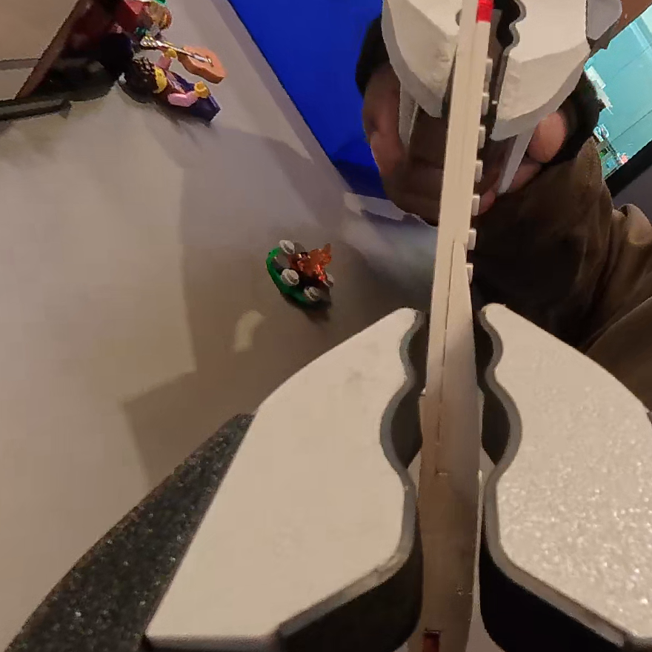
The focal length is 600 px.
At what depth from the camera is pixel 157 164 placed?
0.835ft

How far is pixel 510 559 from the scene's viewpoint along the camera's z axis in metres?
0.07

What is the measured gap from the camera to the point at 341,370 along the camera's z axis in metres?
0.11

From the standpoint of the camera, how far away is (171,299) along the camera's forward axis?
0.21m

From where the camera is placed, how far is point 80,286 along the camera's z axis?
0.635ft

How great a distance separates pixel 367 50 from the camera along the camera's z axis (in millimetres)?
261

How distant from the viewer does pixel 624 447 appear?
3.13 inches
